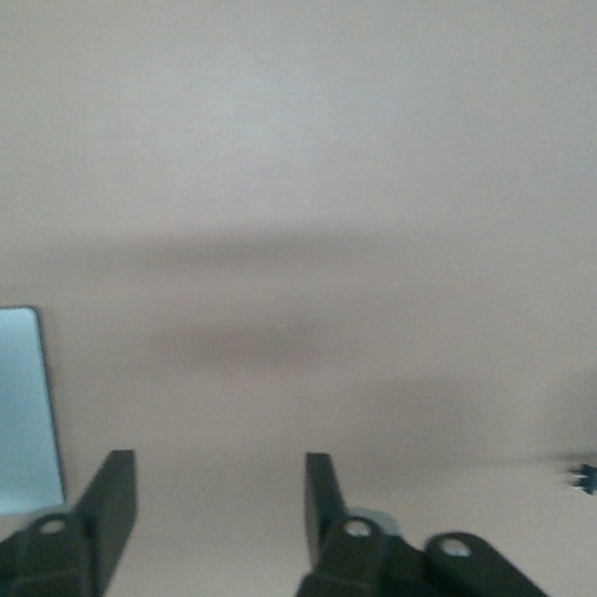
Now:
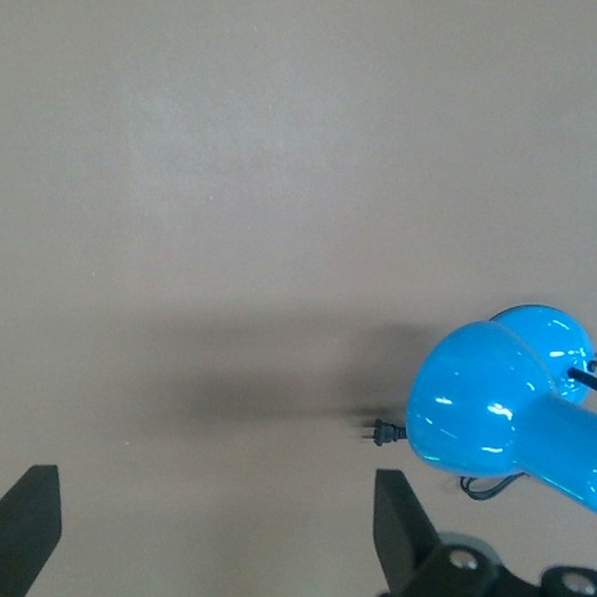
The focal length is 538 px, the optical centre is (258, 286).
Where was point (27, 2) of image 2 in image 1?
[208, 17]
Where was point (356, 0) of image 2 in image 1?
[590, 3]
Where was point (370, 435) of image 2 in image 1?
[577, 482]
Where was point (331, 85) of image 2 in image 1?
[556, 103]
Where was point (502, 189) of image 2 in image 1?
out of view
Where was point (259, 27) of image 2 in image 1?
[477, 38]
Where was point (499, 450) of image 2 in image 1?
out of view
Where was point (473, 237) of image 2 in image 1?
out of view
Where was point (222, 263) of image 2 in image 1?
[425, 307]
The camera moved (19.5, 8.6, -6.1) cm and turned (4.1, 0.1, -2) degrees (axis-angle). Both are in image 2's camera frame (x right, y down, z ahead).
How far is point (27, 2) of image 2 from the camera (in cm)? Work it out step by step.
Match in image 1: (208, 17)
Lens distortion: small
Without the rotation = (208, 17) rotated by (-4.1, -0.1, 2) degrees = (217, 62)
Shift in x = 217 - 27 = 190 px
Pixels from centre = 217 - 258 = -41 px
Depth = (focal length · move right - pixels from centre · move ahead) / shift = (538 · 19.5 - (-41) · (-6.1)) / 190 = (10491 - 250.1) / 190 = 10240.9 / 190 = 53.9 cm
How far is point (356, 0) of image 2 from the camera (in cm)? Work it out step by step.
Match in image 1: (590, 3)
Lens distortion: small
Without the rotation = (590, 3) rotated by (-4.1, -0.1, 2) degrees = (586, 62)
Shift in x = 586 - 356 = 230 px
Pixels from centre = 586 - 258 = 328 px
Depth = (focal length · move right - pixels from centre · move ahead) / shift = (538 · 19.5 - 328 · (-6.1)) / 230 = (10491 - (-2000.8)) / 230 = 12491.8 / 230 = 54.3 cm
